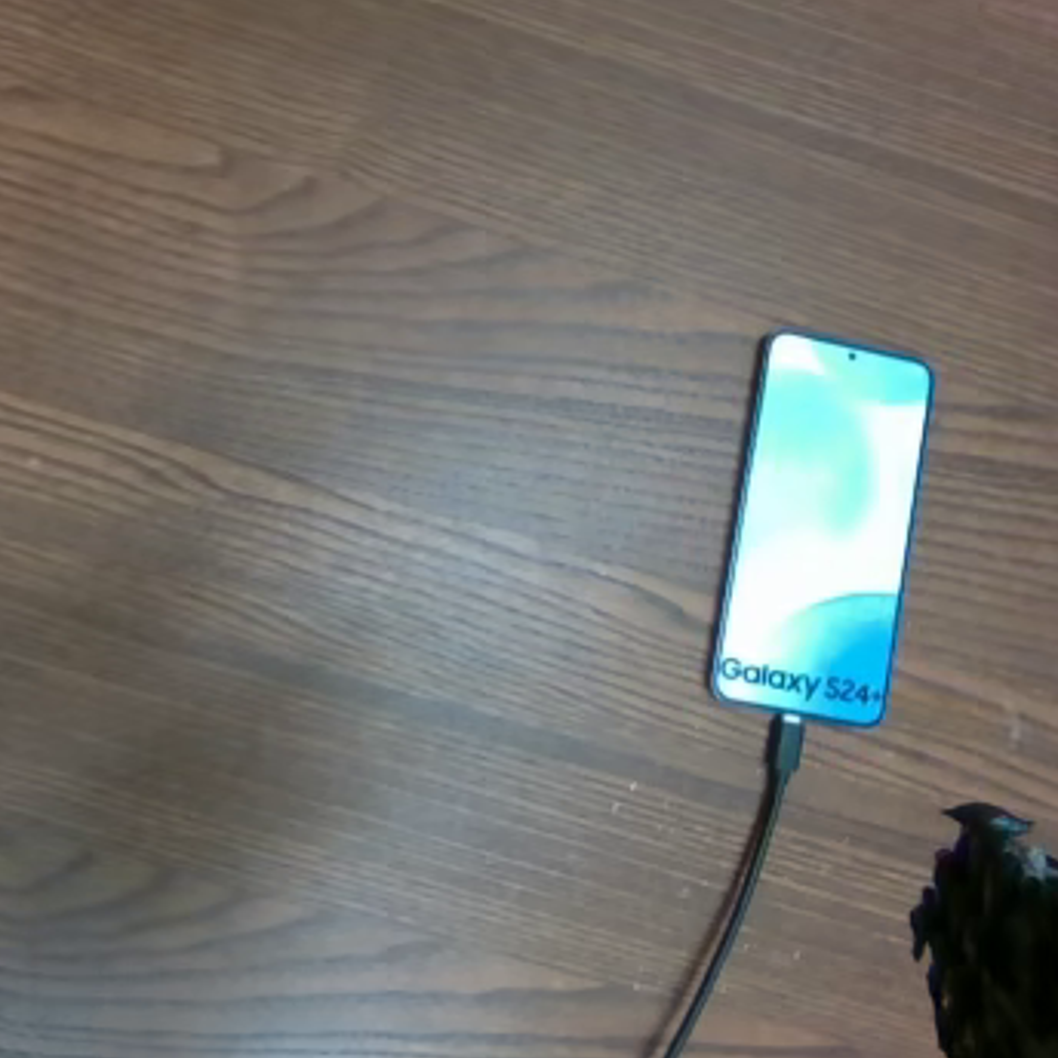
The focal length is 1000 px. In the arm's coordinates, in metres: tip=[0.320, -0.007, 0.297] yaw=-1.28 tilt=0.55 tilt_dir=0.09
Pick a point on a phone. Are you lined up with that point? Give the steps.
Phone: at (807, 632)
Where the gripper would land: (291, 684)
Offset right in the image ≈ 0.210 m
Offset up in the image ≈ 0.023 m
Image right, in the arm's axes = (cos(yaw), sin(yaw)) = (cos(-1.28), sin(-1.28)) = (0.287, -0.958)
Image up, in the arm's axes = (-sin(yaw), cos(yaw)) = (0.958, 0.287)
Move = offset right * image right + offset up * image up = 0.210 * (0.287, -0.958) + 0.023 * (0.958, 0.287) = (0.082, -0.195) m
Goal = tip + move = (0.320, -0.007) + (0.082, -0.195) = (0.402, -0.202) m
Length of the move = sqrt(0.082^2 + (-0.195)^2) = 0.212 m
Lined up (within 0.02 m)? 0.212 >= 0.02, so no
